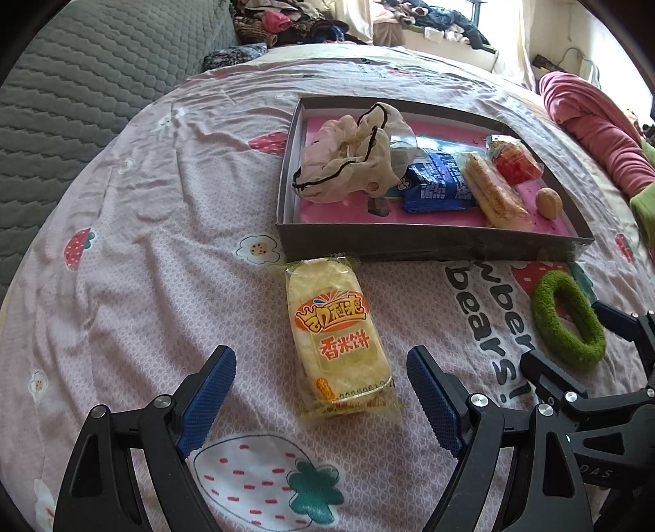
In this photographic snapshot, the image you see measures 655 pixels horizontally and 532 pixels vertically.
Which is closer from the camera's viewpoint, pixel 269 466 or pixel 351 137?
pixel 269 466

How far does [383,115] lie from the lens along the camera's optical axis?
0.559 ft

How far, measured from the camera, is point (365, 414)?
0.112 metres

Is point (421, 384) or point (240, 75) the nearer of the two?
point (421, 384)

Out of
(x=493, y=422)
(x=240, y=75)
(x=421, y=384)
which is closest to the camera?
(x=493, y=422)

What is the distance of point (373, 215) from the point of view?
18.4 cm

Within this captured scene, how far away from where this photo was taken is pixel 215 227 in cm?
18.3

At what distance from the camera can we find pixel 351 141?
173 millimetres

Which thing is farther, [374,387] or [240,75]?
[240,75]

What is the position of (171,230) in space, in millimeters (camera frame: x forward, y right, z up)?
(182, -127, 42)

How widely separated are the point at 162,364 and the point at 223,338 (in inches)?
1.69

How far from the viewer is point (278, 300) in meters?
0.151

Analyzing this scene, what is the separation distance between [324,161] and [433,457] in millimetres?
203

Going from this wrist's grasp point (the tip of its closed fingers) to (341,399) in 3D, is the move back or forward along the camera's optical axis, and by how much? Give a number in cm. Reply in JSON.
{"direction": "back", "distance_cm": 3.1}

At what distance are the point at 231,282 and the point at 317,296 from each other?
0.064m

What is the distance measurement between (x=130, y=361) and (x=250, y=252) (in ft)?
0.365

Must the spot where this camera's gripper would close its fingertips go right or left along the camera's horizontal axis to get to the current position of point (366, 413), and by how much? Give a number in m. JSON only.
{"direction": "right", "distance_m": 0.022}

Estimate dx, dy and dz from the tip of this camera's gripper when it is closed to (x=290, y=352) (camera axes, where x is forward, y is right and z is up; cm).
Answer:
(0.1, -1.8, -0.4)

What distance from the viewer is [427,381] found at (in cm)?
9.0

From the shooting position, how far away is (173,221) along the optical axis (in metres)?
0.188

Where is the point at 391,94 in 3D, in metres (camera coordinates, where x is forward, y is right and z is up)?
(0.321, 0.110, 0.305)

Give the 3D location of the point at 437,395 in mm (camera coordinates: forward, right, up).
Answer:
(80, 42, -42)

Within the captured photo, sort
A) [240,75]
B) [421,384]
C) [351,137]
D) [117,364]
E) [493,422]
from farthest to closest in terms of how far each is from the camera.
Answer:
1. [240,75]
2. [351,137]
3. [117,364]
4. [421,384]
5. [493,422]

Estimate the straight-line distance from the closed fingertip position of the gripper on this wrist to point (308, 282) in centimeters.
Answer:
3.5

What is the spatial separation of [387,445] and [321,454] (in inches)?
1.27

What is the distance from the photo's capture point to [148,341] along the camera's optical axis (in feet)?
0.421

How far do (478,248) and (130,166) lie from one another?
0.414 meters
